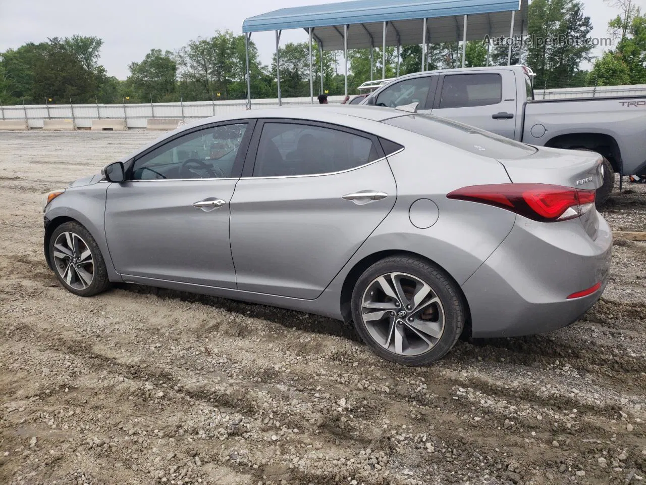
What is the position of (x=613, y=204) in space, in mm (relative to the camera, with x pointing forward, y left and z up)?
(8070, -4494, 582)

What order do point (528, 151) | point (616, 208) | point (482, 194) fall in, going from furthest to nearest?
1. point (616, 208)
2. point (528, 151)
3. point (482, 194)

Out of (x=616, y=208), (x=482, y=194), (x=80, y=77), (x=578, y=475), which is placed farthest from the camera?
(x=80, y=77)

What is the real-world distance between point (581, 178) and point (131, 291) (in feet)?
12.6

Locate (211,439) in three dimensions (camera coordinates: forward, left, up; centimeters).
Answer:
(266, 57, -100)

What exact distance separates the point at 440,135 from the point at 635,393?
191 centimetres

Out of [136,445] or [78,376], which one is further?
[78,376]

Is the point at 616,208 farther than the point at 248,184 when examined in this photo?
Yes

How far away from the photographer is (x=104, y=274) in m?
4.58

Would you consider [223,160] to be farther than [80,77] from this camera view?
No

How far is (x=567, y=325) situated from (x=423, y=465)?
128 cm

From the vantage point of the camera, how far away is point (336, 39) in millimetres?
20672

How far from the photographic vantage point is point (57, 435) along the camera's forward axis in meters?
2.70

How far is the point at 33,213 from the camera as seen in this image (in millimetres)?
8305

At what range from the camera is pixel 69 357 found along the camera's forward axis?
3570 mm

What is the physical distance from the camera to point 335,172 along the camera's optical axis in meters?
3.43

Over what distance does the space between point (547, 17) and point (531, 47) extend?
20.3 meters

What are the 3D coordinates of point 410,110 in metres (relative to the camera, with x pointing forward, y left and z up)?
(4.04, -0.68, 1.02)

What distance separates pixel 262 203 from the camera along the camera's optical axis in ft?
11.9

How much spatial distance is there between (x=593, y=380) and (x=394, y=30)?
18.3m

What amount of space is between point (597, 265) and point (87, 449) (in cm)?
295

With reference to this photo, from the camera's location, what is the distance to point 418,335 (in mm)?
3275

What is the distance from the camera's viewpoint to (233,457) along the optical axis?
2525mm
